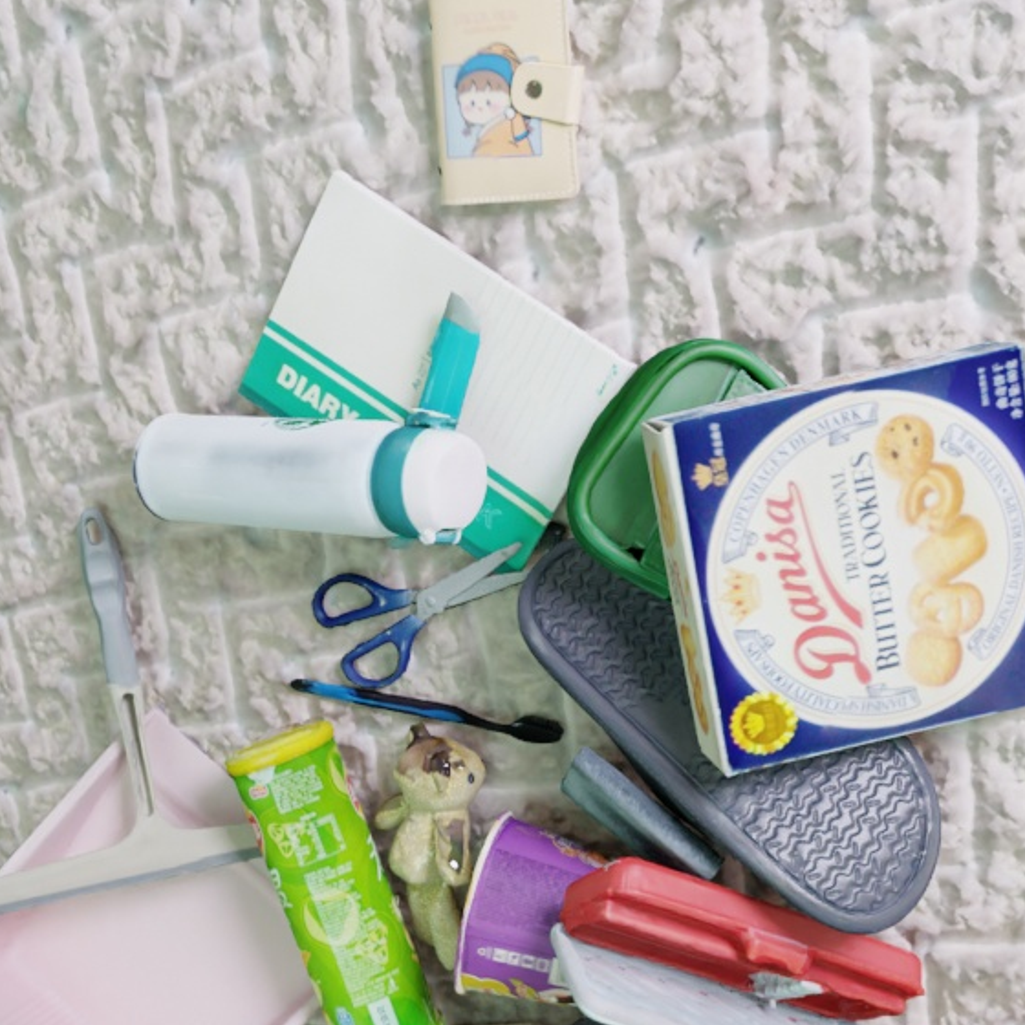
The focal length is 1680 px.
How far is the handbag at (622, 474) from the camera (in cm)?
86.7
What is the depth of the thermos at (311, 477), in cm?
95.9
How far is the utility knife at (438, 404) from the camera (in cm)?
94.7
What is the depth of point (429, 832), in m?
1.004
